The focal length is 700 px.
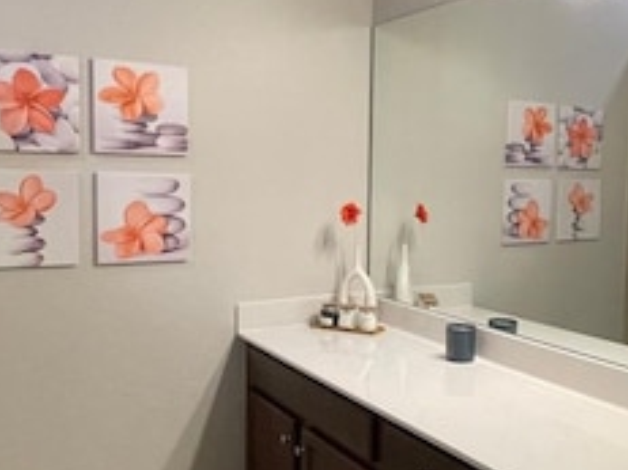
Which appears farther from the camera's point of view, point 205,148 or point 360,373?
point 205,148

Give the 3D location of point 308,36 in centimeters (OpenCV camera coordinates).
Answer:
(0, -73, 260)

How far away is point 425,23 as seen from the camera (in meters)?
2.49

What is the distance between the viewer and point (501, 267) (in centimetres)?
234

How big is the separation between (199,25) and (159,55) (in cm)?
18

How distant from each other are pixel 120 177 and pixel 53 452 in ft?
2.98

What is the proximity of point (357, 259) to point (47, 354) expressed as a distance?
112 cm

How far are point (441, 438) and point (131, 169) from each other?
137cm

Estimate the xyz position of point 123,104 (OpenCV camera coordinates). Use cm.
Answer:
(-59, -42, 231)

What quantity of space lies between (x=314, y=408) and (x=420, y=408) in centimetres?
45

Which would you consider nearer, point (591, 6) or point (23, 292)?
point (591, 6)

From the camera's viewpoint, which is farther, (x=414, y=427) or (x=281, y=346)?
(x=281, y=346)

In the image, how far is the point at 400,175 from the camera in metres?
2.65

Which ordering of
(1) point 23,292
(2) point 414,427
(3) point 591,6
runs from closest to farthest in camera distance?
1. (2) point 414,427
2. (3) point 591,6
3. (1) point 23,292

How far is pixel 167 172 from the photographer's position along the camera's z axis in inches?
94.3

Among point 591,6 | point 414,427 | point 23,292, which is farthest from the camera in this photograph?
point 23,292

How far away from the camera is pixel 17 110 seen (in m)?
2.19

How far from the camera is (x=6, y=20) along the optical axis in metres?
2.18

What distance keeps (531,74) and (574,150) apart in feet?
0.98

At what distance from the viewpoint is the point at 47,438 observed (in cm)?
233

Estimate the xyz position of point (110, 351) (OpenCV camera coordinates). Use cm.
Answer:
(-66, 39, 239)

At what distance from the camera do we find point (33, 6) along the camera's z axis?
221 centimetres

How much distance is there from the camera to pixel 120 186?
232 cm
